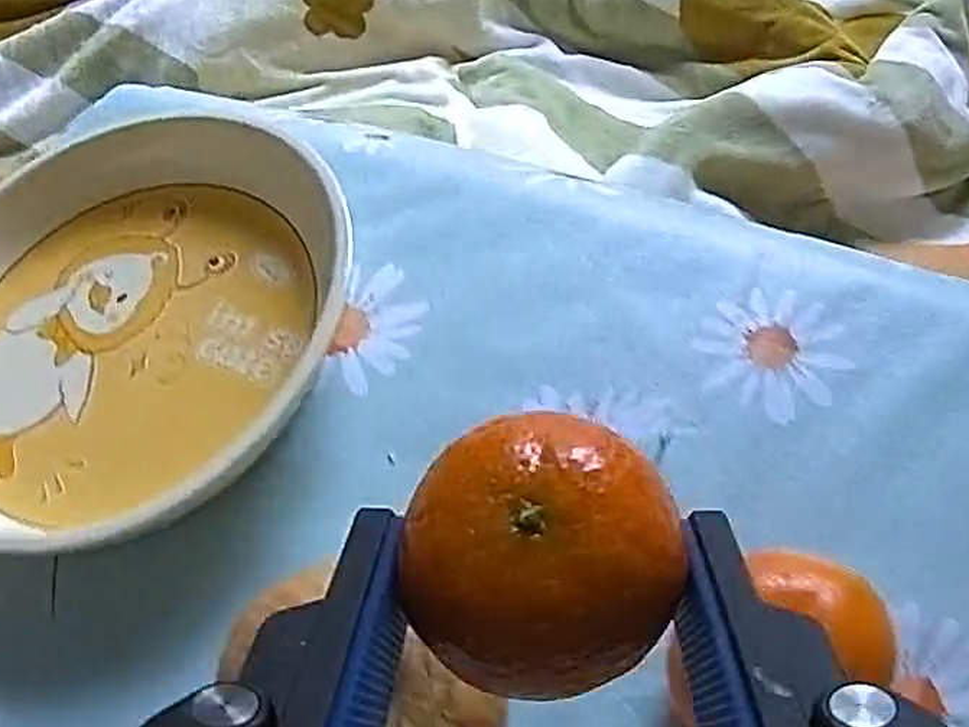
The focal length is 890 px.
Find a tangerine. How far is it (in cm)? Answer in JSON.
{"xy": [545, 555], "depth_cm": 9.8}
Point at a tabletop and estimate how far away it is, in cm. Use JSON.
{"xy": [893, 369], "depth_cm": 28.9}
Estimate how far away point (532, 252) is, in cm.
33.3
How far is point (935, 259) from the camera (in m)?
0.530
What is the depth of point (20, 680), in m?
0.238
